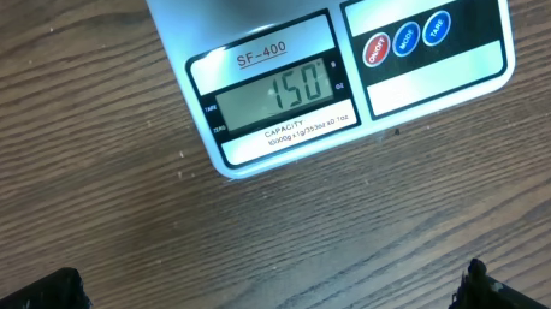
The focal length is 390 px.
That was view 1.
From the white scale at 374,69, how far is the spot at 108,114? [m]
0.134

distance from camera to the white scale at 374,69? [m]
0.180

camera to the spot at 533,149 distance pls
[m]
0.206

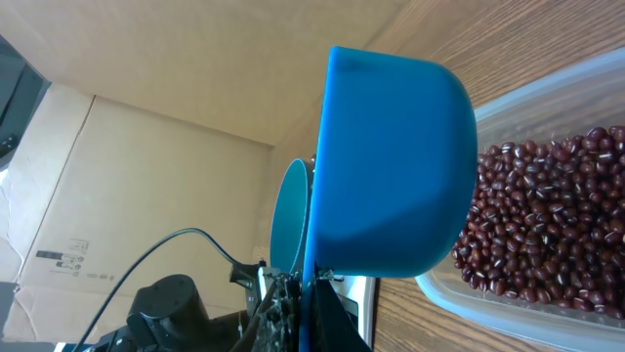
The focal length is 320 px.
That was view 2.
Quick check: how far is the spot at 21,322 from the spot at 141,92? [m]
0.838

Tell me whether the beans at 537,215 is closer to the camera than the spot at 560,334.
no

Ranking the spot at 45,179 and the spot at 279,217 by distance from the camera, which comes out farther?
spot at 45,179

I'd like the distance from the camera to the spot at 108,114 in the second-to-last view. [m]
0.200

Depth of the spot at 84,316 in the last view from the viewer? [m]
1.058

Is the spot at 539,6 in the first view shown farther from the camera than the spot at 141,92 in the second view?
no

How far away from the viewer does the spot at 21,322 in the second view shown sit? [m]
1.017

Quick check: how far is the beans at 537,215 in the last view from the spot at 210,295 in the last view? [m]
1.176

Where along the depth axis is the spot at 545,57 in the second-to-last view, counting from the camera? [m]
0.197

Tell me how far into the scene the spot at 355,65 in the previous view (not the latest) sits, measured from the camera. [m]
0.179

